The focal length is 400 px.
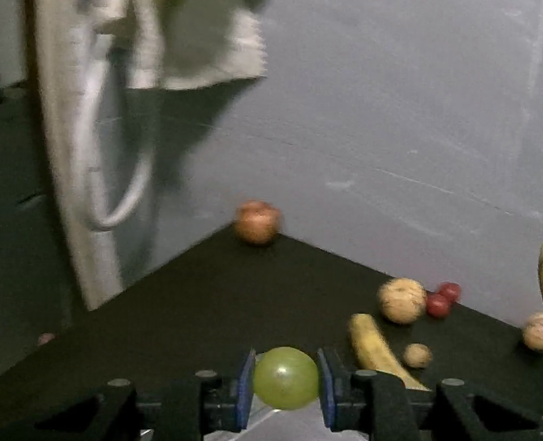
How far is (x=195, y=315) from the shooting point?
0.44 metres

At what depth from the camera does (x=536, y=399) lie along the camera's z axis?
33.9 cm

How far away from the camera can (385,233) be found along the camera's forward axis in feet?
1.70

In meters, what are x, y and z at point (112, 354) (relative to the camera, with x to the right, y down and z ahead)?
(-0.169, 0.137, 0.378)

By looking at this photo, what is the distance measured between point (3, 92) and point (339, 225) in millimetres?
972

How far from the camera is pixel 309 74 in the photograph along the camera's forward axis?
49.0cm

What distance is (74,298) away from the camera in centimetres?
85.8

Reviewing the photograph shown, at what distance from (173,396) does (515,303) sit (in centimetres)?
49.5

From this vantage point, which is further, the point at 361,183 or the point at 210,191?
the point at 210,191

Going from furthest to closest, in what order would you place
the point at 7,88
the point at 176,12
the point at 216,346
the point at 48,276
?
the point at 48,276, the point at 7,88, the point at 176,12, the point at 216,346

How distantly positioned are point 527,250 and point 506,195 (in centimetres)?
7.4

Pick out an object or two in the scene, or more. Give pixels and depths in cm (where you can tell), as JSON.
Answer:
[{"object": "grey wall", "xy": [469, 76], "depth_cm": 38.1}, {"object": "reddish apple-like fruit", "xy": [258, 222], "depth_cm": 55.2}, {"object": "dark table", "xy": [201, 312], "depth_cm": 44.8}, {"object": "green grape", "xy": [286, 376]}]

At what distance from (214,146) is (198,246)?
167 millimetres

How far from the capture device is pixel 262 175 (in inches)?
23.49

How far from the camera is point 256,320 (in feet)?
1.46

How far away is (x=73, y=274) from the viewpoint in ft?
2.61

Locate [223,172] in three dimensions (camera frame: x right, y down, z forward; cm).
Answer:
(-7.7, -7.7, 63.7)

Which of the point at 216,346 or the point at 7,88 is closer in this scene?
the point at 216,346
